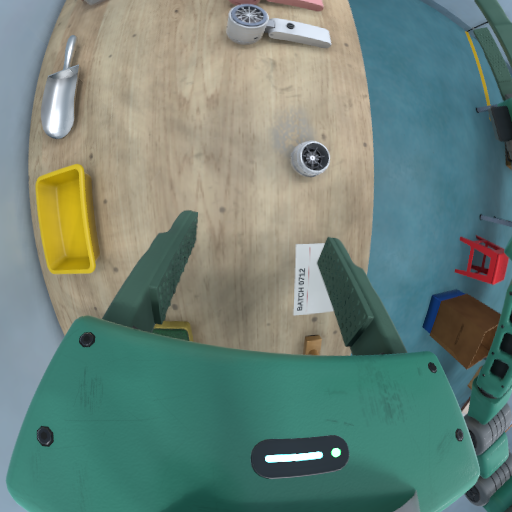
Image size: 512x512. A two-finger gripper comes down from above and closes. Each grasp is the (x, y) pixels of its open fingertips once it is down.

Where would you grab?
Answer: [[295, 138], [317, 184]]

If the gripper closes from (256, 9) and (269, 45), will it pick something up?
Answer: Yes

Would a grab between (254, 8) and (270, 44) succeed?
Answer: Yes

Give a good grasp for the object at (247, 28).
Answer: [[272, 16], [274, 40]]

